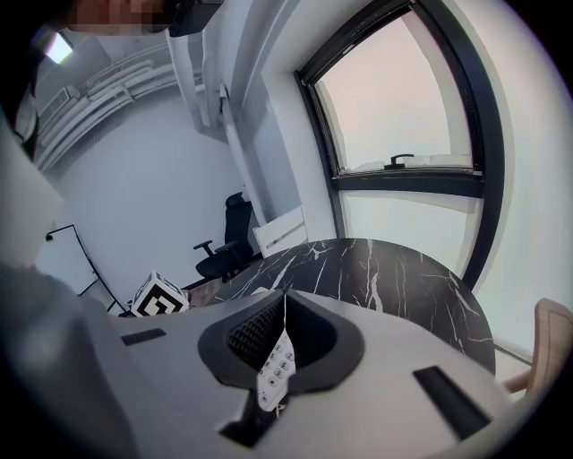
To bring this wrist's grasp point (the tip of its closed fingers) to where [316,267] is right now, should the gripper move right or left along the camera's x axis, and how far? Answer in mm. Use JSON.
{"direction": "right", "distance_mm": 110}

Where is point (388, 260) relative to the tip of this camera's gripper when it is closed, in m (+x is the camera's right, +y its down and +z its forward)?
(0.327, 0.051, 0.261)

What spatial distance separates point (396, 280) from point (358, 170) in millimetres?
750

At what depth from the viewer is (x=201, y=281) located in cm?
181.6

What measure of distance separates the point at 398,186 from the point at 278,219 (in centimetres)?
66.1

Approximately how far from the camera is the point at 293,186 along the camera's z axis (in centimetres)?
93.1

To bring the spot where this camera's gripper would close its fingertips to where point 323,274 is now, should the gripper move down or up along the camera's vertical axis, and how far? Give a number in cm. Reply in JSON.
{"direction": "down", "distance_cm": 10.0}

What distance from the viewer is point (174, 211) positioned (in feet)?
4.96

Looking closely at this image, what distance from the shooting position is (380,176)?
63.5 centimetres

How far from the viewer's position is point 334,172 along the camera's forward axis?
91.7 centimetres

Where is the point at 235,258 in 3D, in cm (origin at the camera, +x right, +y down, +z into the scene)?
(-51.9, 31.4, 130.4)

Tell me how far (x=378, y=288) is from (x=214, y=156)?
2.10m

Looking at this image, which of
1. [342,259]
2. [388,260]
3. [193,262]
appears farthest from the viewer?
[193,262]

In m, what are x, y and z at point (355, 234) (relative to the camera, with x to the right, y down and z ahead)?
(0.571, 0.057, 1.059)

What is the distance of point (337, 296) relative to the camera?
0.33 meters

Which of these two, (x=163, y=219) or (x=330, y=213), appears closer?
(x=330, y=213)

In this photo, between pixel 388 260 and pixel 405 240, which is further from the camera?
pixel 405 240

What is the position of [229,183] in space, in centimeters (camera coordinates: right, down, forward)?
(-79.4, -61.0, 174.1)

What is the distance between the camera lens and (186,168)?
1468 millimetres

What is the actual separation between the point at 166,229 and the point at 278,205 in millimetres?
1593

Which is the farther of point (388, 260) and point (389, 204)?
point (389, 204)

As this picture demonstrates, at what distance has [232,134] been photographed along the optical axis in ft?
3.85

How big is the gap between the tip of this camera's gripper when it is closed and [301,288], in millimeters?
320

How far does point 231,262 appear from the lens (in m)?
1.33

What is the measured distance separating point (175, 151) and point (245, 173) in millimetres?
1129

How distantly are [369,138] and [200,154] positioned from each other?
6.259ft

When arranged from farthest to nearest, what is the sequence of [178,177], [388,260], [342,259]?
1. [178,177]
2. [342,259]
3. [388,260]
